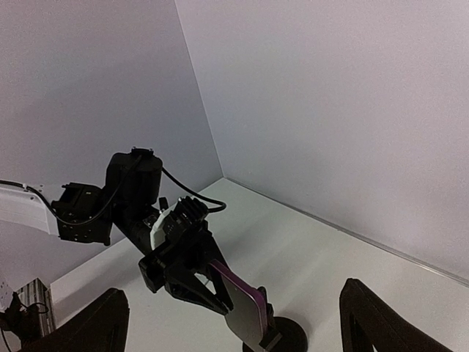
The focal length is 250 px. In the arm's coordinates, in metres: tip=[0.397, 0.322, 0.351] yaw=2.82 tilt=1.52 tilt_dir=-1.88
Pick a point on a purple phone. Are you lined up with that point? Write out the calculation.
Purple phone: at (246, 320)
Where the gripper would land if it went straight down: below the picture
Offset right in the picture ≈ -0.014 m
Offset up in the picture ≈ 0.071 m
Picture right, in the arm's axes = (cos(yaw), sin(yaw)) = (cos(2.82), sin(2.82)) = (-0.949, 0.316)
Picture up, in the arm's axes = (-sin(yaw), cos(yaw)) = (-0.316, -0.949)
Move = offset right × picture right + offset up × picture up = -0.014 × (-0.949, 0.316) + 0.071 × (-0.316, -0.949) = (-0.009, -0.072) m
Goal = tip + move = (0.397, 0.322) + (-0.009, -0.072) = (0.388, 0.250) m
Distance to move = √((-0.009)² + (-0.072)²) = 0.073 m
Lined up (within 0.02 m)? 0.073 ≥ 0.02, so no
